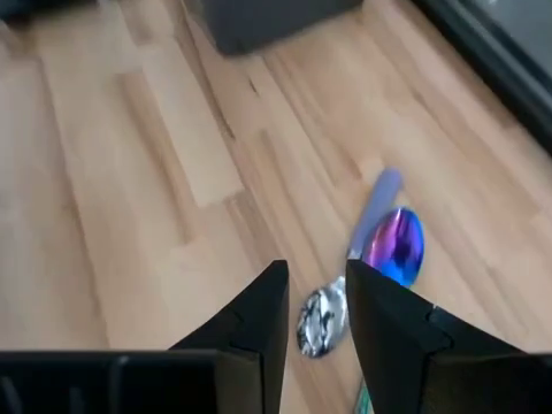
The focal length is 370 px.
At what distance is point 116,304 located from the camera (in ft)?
0.922

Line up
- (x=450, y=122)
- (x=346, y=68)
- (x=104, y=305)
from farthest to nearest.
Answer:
(x=346, y=68) → (x=450, y=122) → (x=104, y=305)

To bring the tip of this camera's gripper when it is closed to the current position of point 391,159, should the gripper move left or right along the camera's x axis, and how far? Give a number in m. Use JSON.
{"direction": "right", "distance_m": 0.087}

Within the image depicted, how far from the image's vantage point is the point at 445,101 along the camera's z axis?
347 millimetres

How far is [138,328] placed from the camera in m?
0.273

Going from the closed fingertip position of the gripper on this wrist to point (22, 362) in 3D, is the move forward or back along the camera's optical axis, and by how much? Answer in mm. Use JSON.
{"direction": "back", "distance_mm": 74}

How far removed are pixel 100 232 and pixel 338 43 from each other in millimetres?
293

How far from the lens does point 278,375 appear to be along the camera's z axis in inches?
3.12

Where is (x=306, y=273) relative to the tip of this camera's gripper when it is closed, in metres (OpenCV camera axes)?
(0.009, 0.031, 0.175)

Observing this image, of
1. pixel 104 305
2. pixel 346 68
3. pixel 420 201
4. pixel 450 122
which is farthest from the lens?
pixel 346 68

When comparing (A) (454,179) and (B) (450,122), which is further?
(B) (450,122)

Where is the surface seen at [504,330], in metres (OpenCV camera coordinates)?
(0.164, 0.089, 0.259)

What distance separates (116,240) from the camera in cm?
30.3

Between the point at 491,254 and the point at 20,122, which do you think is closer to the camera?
the point at 491,254

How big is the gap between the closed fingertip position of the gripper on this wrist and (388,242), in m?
0.170

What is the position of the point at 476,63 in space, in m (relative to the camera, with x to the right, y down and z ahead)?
(0.195, -0.139, 0.355)

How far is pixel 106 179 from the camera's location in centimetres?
32.8

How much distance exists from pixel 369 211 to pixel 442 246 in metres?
0.062

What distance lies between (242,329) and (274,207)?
0.803 ft

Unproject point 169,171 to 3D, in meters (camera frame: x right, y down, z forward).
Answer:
(-0.092, -0.031, 0.328)

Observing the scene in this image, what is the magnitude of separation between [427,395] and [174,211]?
0.905 ft

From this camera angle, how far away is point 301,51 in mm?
383

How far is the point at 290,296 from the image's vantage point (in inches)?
10.92

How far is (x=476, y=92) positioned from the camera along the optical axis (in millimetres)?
350

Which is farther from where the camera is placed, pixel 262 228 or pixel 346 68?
pixel 346 68

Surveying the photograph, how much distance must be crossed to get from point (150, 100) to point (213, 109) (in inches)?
2.50

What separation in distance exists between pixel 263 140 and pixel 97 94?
175mm
